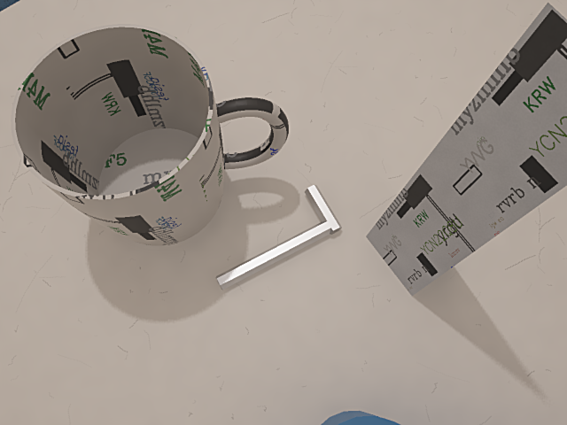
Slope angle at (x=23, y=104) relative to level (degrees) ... 90
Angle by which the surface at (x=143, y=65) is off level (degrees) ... 88
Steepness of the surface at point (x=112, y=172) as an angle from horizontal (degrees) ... 0
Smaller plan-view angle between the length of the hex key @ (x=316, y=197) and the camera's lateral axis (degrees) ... 28
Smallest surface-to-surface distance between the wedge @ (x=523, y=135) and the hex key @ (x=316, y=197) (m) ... 0.016
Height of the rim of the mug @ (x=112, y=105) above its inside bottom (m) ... 0.089
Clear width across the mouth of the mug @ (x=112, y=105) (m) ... 0.088
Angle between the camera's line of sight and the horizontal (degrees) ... 71
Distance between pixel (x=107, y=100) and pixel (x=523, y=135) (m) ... 0.220
